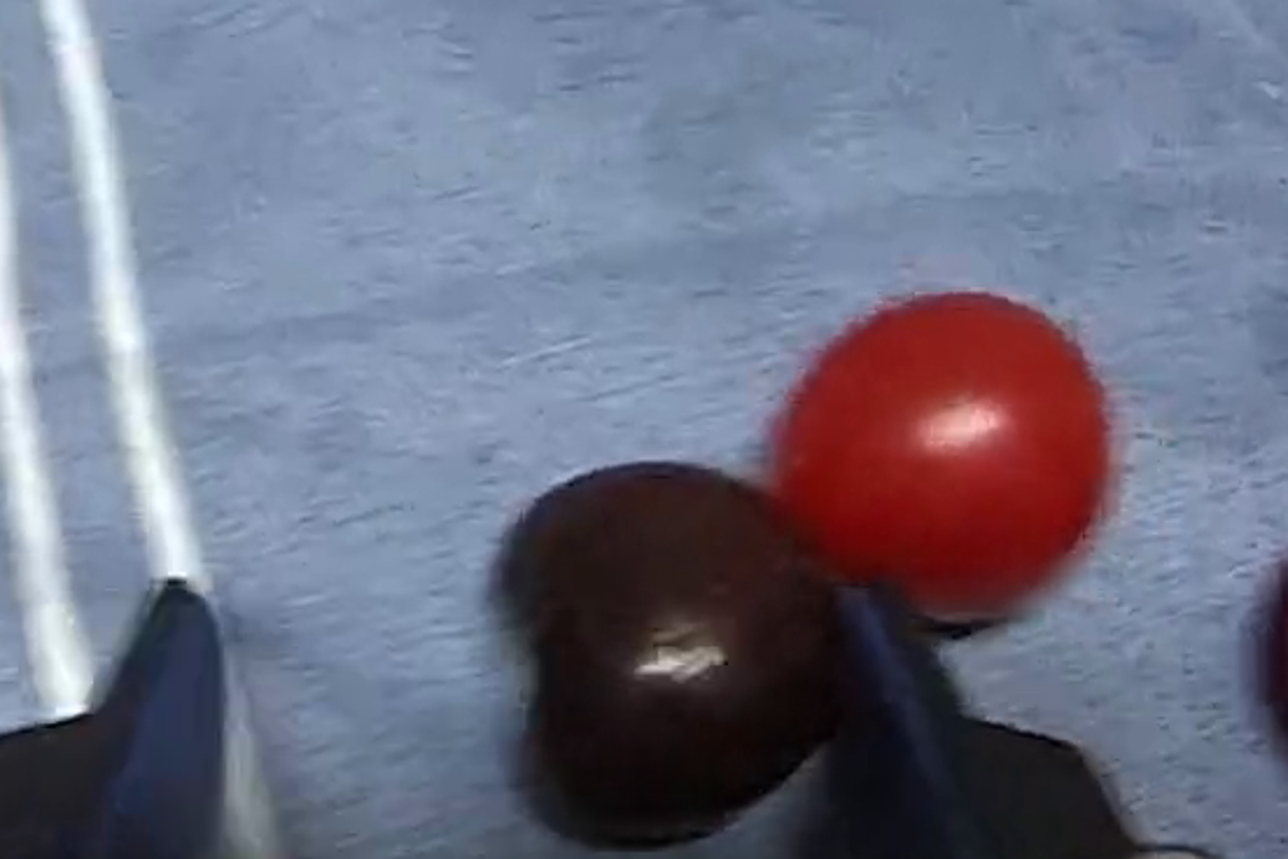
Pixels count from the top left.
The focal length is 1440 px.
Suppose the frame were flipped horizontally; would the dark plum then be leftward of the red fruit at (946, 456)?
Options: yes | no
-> no
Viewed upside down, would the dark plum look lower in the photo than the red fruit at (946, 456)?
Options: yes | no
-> no
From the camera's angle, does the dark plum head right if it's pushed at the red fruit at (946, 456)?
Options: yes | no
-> yes
